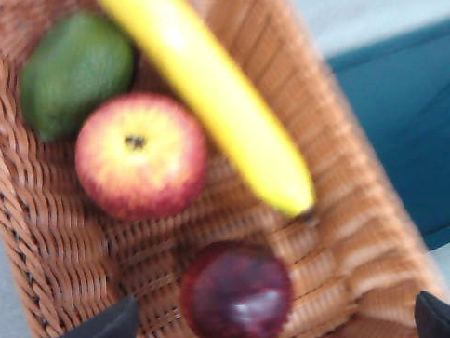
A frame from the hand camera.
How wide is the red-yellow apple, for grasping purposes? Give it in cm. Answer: 6.9 cm
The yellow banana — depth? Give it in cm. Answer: 25.8 cm
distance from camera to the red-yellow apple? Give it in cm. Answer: 21.8 cm
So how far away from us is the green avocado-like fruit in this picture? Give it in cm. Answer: 24.1 cm
